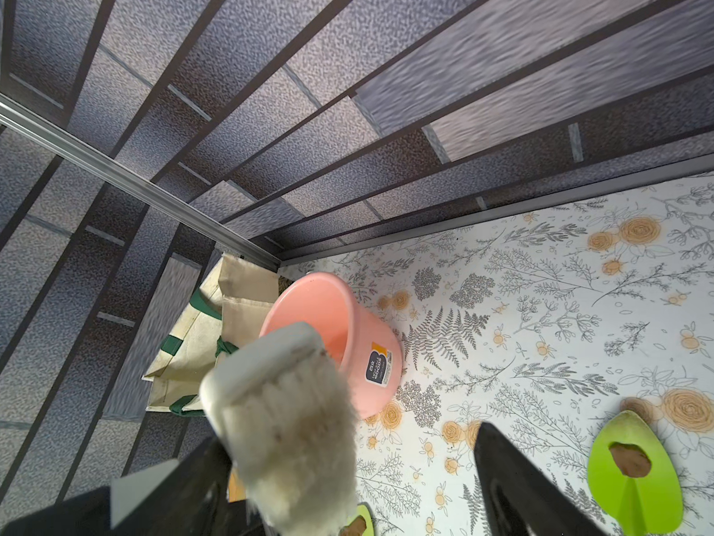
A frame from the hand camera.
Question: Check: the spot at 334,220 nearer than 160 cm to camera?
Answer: yes

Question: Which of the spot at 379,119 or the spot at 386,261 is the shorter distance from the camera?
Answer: the spot at 379,119

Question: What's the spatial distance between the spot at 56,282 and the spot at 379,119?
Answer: 67.0 cm

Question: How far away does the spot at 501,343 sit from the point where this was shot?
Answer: 44.6 cm

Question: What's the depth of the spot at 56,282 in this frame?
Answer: 56.5 cm

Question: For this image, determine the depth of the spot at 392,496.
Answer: 45.3 cm

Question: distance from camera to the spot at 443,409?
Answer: 45.9 cm

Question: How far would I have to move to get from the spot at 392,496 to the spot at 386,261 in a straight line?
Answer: 39.0 cm

